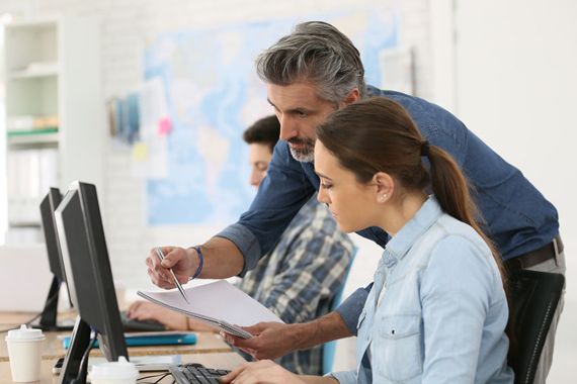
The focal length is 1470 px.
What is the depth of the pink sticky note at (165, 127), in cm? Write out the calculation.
Opposite edges: (165, 117), (165, 135)
Physical span ≈ 8.4 cm
Span in pixels = 135 - 117 = 18 px
Depth = focal length × physical span / span in pixels = 1470 × 8.4 / 18 = 686.0 cm
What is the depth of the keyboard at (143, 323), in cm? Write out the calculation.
Opposite edges: (121, 317), (166, 329)
Physical span ≈ 11.1 cm
Span in pixels = √((166 - 121)² + (329 - 317)²) = 47 px
Depth = focal length × physical span / span in pixels = 1470 × 11.1 / 47 = 347.2 cm
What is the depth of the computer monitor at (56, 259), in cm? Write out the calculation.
Opposite edges: (49, 188), (59, 331)
Physical span ≈ 34.4 cm
Span in pixels = √((59 - 49)² + (331 - 188)²) = 143 px
Depth = focal length × physical span / span in pixels = 1470 × 34.4 / 143 = 353.6 cm
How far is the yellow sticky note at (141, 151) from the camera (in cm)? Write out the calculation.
Opposite edges: (139, 141), (139, 161)
Physical span ≈ 9.0 cm
Span in pixels = 161 - 141 = 20 px
Depth = focal length × physical span / span in pixels = 1470 × 9.0 / 20 = 661.5 cm
